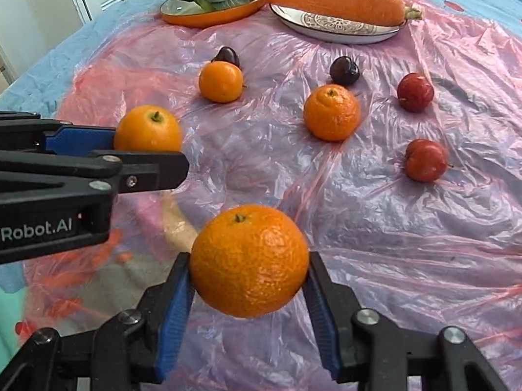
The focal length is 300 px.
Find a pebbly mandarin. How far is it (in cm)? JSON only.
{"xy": [249, 261], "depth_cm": 9.5}
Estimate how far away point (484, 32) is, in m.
0.301
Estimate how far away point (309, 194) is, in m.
0.197
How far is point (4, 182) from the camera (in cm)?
6.2
